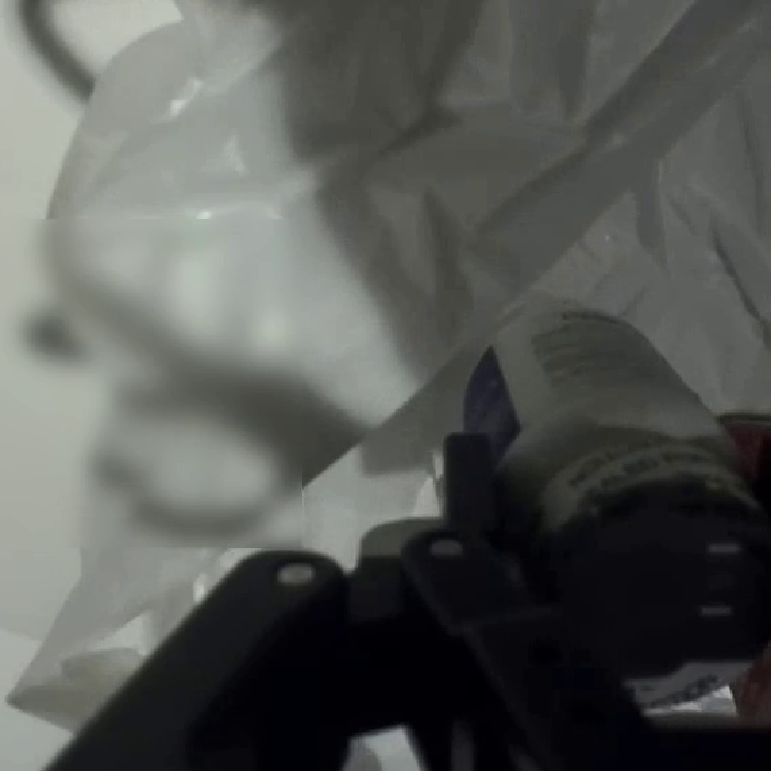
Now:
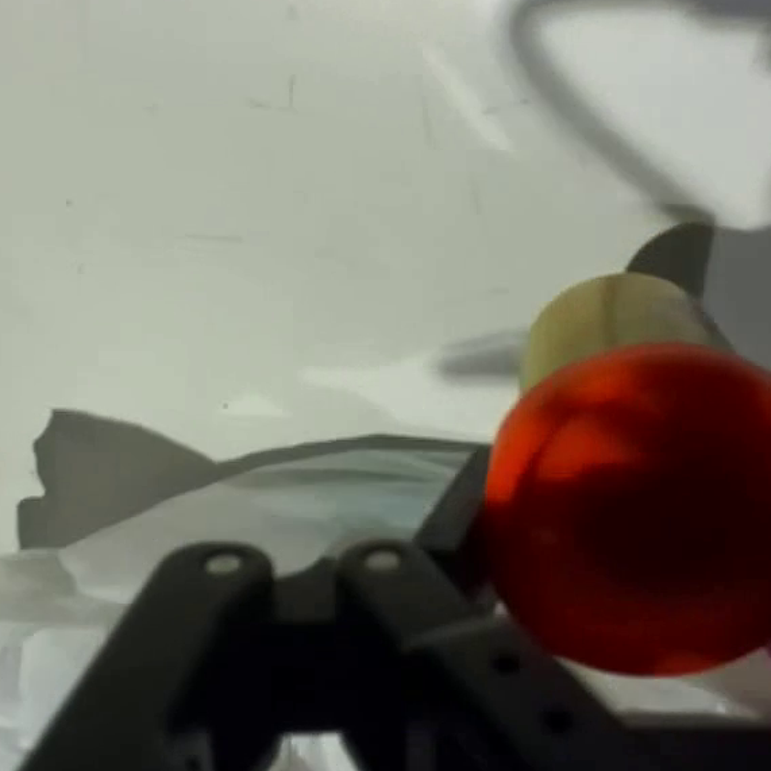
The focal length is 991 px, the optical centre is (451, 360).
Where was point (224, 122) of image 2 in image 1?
out of view
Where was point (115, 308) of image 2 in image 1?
out of view
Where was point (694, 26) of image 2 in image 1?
out of view
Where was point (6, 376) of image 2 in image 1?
out of view
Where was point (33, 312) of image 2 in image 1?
out of view
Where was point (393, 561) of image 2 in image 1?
on the gripper
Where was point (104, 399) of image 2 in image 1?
out of view
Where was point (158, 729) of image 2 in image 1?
on the gripper
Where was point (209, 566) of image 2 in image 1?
on the gripper
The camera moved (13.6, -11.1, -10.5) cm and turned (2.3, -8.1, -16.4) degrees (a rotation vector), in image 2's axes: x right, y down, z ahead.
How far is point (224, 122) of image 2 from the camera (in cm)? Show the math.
Same point in image 1: out of view, so can't triangulate
Estimated depth ~ 24.4 cm
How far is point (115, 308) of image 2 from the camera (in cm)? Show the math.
Same point in image 1: out of view, so can't triangulate
Estimated depth ~ 27.7 cm
